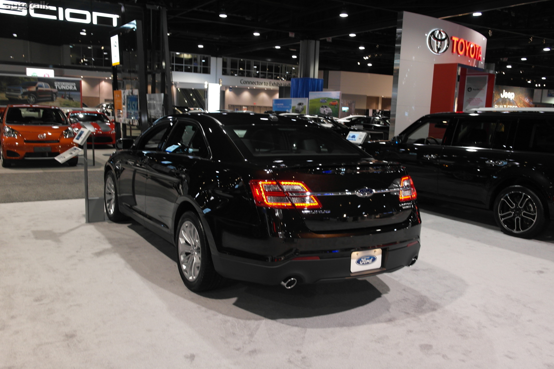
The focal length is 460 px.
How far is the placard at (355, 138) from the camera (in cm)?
850.0
